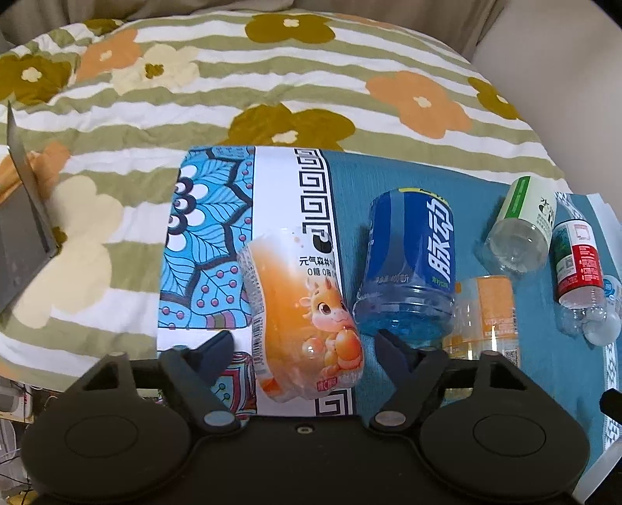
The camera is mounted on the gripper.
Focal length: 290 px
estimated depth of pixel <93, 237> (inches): 14.6
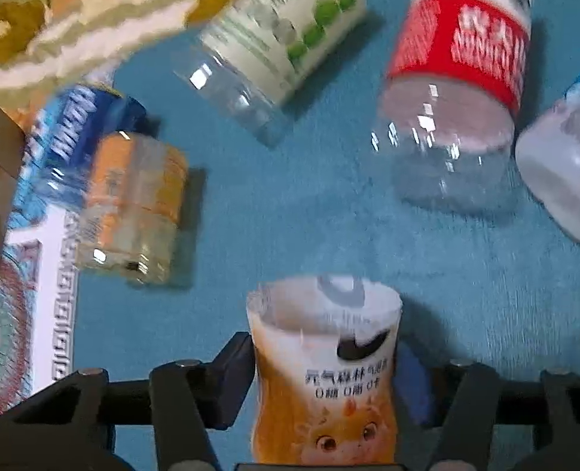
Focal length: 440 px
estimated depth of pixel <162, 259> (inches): 9.6
